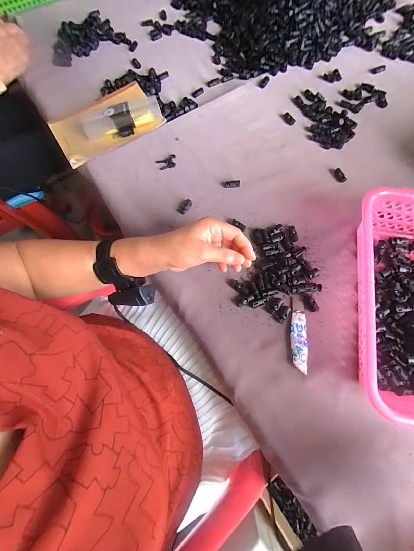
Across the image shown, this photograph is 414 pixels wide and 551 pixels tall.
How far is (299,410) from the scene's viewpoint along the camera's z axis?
324 millimetres

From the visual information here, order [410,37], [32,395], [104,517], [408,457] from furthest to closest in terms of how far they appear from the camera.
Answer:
1. [410,37]
2. [408,457]
3. [32,395]
4. [104,517]

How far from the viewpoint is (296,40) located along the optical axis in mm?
546

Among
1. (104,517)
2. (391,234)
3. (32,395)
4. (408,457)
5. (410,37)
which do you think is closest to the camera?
(104,517)

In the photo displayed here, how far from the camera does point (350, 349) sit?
0.350 m

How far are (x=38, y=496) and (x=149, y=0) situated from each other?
1178mm

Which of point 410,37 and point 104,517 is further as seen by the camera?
point 410,37

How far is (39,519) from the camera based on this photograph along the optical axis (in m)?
0.164

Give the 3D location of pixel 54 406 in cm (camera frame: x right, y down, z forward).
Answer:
(-12.4, 10.8, 20.8)

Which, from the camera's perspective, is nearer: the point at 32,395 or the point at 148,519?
the point at 148,519

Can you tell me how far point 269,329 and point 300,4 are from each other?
2.445ft

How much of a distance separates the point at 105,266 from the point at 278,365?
277 mm

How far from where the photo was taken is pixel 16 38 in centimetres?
57.4

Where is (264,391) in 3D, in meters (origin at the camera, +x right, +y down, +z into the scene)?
(0.080, 0.160, 0.330)

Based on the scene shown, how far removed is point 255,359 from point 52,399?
0.242 meters

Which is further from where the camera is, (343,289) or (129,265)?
(343,289)

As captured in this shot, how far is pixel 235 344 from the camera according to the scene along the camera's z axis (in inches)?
14.06

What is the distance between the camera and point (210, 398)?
398 mm

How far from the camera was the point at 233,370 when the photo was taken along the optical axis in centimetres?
34.4

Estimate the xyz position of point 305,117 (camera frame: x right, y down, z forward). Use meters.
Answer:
(0.209, -0.333, 0.500)

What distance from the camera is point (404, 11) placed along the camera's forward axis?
23.19 inches

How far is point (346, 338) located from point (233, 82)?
599 millimetres

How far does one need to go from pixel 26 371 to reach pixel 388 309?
0.444m
